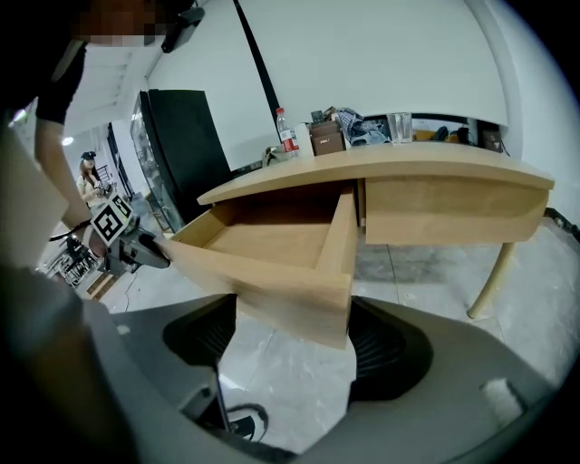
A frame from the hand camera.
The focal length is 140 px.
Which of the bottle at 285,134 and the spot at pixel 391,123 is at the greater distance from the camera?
the bottle at 285,134

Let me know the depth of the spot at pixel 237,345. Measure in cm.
37.5cm

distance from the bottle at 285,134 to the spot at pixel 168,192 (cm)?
58.5cm

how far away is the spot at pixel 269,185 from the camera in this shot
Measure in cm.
20.2cm

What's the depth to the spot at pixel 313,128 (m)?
0.393m

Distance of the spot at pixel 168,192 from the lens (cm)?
48.2cm

